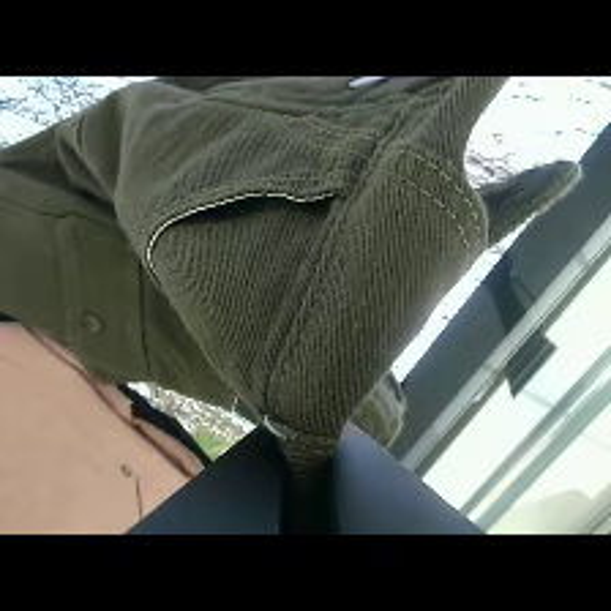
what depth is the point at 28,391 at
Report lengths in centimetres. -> Depth: 55.1 centimetres.
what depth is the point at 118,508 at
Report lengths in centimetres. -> Depth: 56.3 centimetres.
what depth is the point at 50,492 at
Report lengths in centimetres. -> Depth: 57.9 centimetres.
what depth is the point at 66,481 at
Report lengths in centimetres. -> Depth: 56.9 centimetres.
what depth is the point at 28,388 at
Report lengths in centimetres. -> Depth: 55.0 centimetres.
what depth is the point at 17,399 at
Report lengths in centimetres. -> Depth: 55.7 centimetres.
